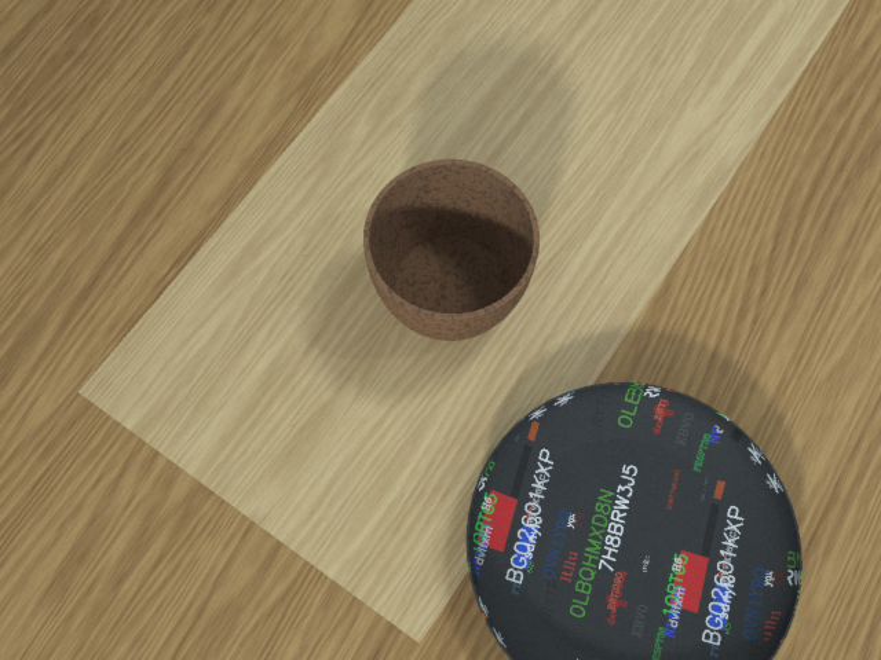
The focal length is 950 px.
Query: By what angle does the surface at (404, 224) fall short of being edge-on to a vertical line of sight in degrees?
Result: 13
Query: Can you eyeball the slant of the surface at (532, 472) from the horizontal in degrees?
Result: 18
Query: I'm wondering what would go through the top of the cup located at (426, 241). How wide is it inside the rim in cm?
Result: 7.3
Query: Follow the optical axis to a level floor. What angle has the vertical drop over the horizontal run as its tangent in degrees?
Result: 70
